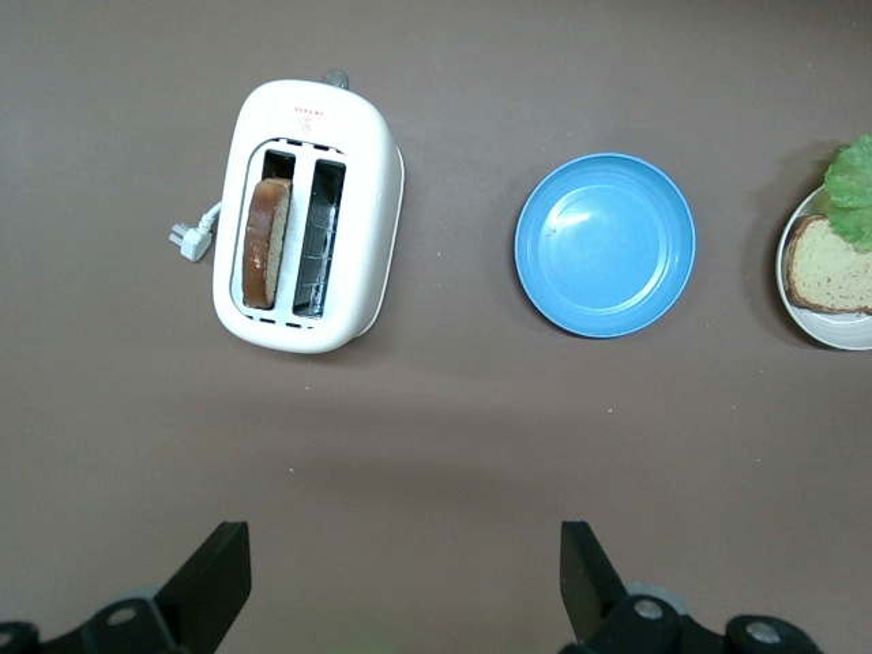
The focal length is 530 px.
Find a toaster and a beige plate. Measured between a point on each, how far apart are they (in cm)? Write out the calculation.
Toaster: at (363, 205), depth ≈ 43.1 cm
Beige plate: at (818, 327), depth ≈ 59.4 cm
Gap across the image ≈ 50.2 cm
Depth gap = 59.4 - 43.1 = 16.3 cm
Total distance = sqrt(gap across the image^2 + depth gap^2) = sqrt(50.2^2 + 16.3^2) = 52.8 cm
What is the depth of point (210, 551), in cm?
13.0
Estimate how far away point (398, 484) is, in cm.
62.9
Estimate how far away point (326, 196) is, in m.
0.482
